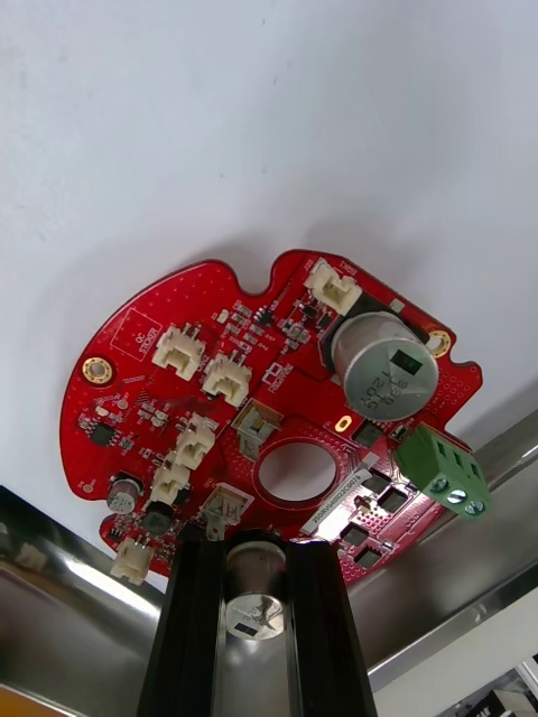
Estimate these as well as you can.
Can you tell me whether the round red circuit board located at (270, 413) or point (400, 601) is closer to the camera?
the round red circuit board located at (270, 413)
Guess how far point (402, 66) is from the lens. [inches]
3.5 inches
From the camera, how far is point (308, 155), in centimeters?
9.2 centimeters
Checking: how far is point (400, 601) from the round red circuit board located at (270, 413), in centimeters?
7.7 centimeters
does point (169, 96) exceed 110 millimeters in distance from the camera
nope
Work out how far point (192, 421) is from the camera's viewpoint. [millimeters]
94 millimeters
